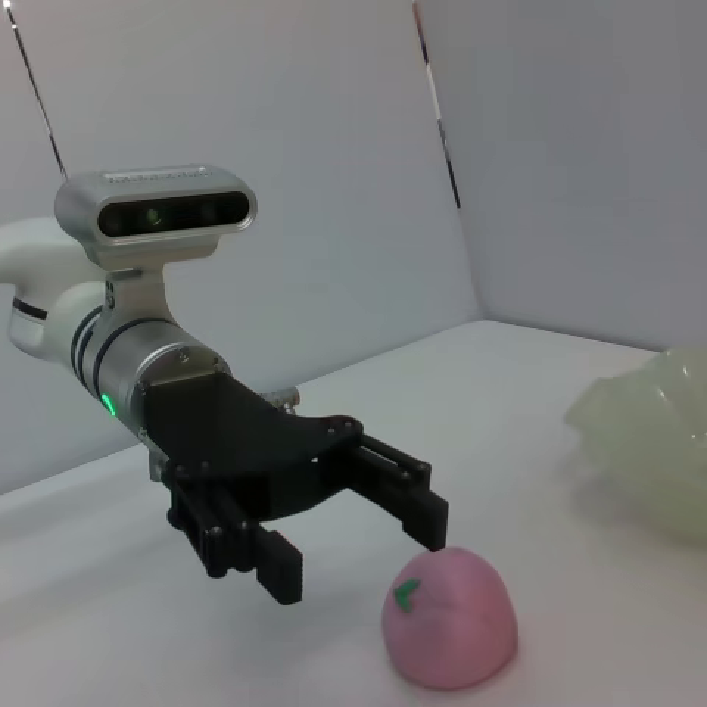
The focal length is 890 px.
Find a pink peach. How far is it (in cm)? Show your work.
Location: (449, 616)
Endpoints: (383, 636), (511, 604)
Span in pixels = √((511 − 383)² + (636 − 604)²) = 132 px
Physical span ≈ 6.4 cm
Depth = focal length × physical span / span in pixels = 890 × 6.4 / 132 = 43.2 cm
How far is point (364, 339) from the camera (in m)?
1.000
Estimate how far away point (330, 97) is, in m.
0.941
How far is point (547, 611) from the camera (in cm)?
45.5
